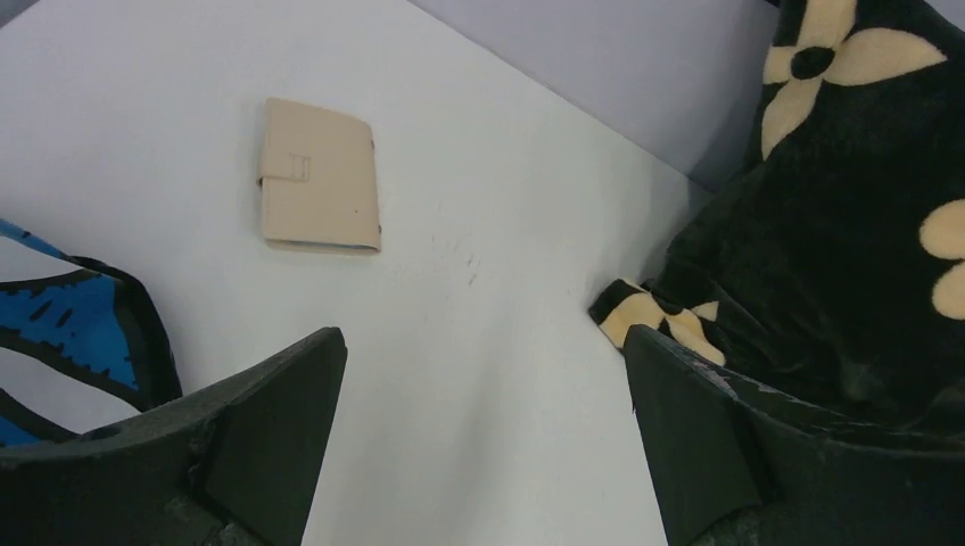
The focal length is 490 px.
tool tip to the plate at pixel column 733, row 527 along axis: Plate not found
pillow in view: True
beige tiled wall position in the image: No beige tiled wall in view
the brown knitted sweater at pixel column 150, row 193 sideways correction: No brown knitted sweater in this image
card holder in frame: True
